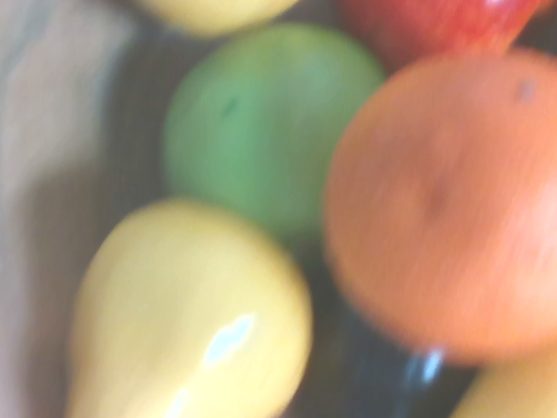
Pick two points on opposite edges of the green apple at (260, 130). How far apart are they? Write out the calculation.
Real span ≈ 6.2 cm
Edges: (230, 207), (303, 24)
Span in pixels = √((303 - 230)² + (207 - 24)²) = 197 px
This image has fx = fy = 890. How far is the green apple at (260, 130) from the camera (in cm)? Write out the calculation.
Distance from the camera = focal length · real span / span in pixels = 890 · 6.2 / 197 = 28.0 cm
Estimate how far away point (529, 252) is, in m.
0.195
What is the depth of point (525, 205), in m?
0.195
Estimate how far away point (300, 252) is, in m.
0.254
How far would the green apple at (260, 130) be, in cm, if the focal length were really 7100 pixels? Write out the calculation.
Distance from the camera = focal length · real span / span in pixels = 7100 · 6.2 / 197 = 223.5 cm
